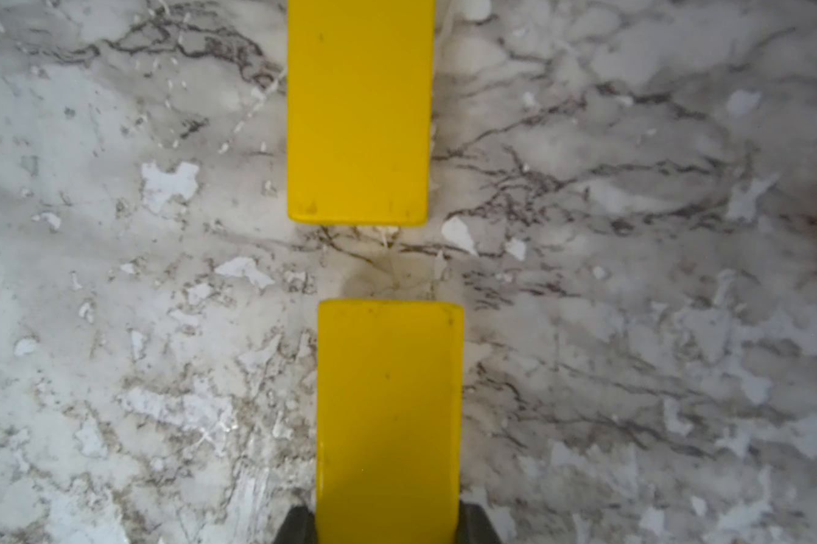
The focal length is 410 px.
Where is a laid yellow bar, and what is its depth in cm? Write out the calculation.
Pixel: (360, 83)
Edges: (288, 81), (432, 82)
Apparent size = √((432 − 288)² + (82 − 81)²) = 144 px
True size ≈ 2.9 cm
Depth = focal length × true size ÷ apparent size = 410 × 2.9 ÷ 144 = 8.3 cm
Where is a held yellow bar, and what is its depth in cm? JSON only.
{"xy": [388, 407], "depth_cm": 7.8}
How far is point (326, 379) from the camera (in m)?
0.078
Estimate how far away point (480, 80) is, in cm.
9.4
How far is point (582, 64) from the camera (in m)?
0.091
